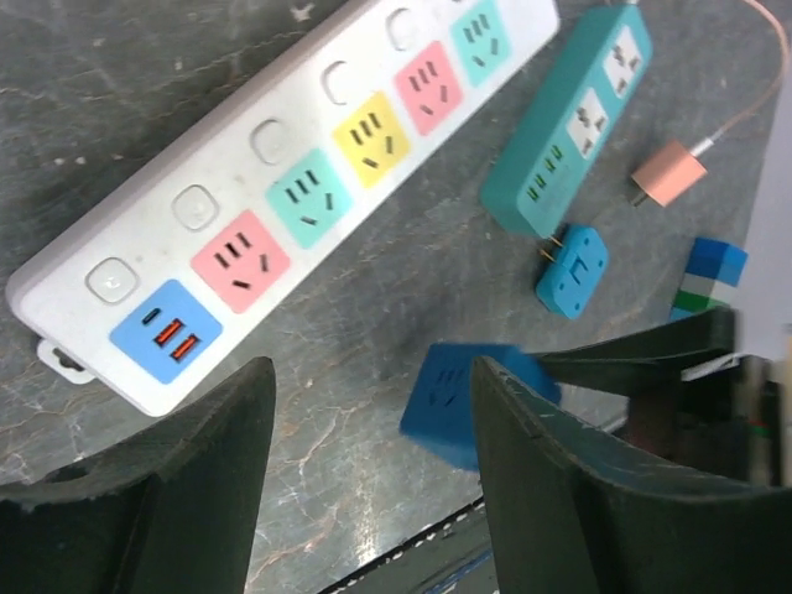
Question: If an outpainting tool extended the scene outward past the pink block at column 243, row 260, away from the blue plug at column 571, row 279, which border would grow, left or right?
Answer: Left.

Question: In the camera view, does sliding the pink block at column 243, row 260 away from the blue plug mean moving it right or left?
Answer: Left.

